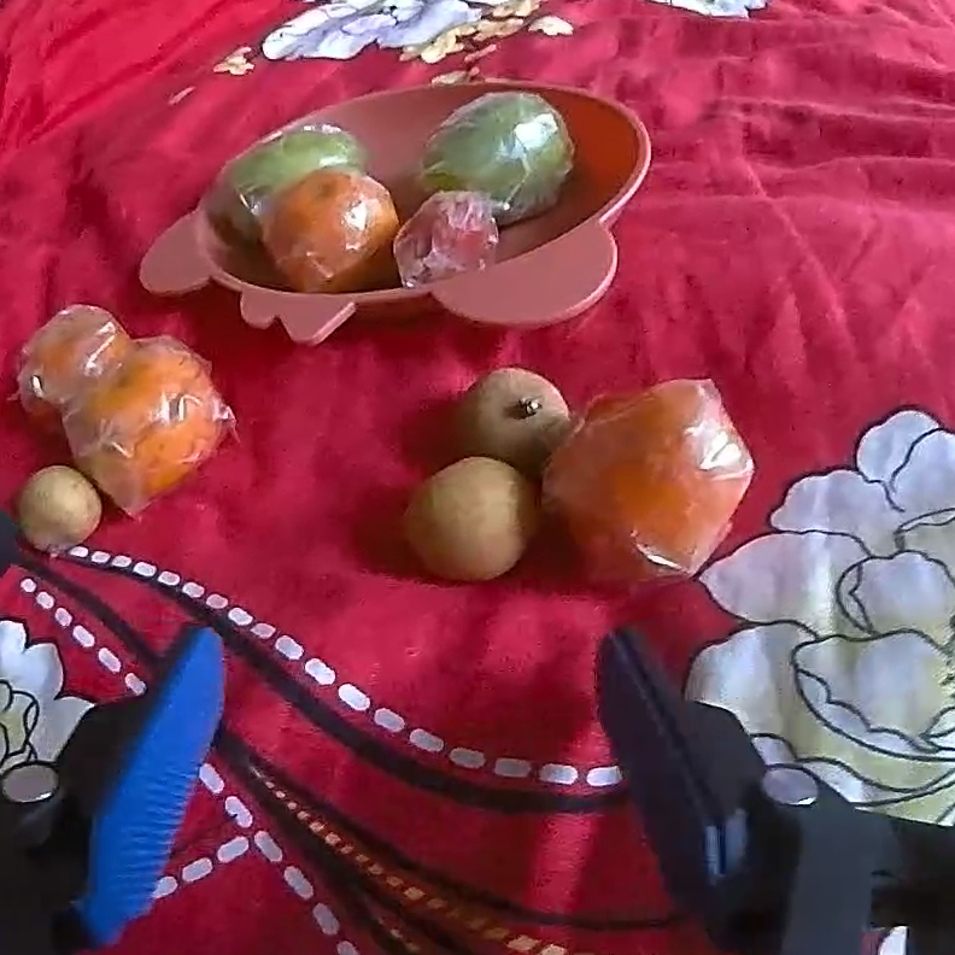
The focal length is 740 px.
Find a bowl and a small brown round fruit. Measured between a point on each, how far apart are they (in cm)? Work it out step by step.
Bowl: pixel (554, 265), depth ≈ 17.6 cm
Small brown round fruit: pixel (474, 515), depth ≈ 14.4 cm
Gap across the image ≈ 6.3 cm
Depth gap = 17.6 - 14.4 = 3.2 cm
Total distance = √(gap across the image² + depth gap²) = √(6.3² + 3.2²) = 7.1 cm
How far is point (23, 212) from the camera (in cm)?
32.9
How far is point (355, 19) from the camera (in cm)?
37.9
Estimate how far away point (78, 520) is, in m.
0.180
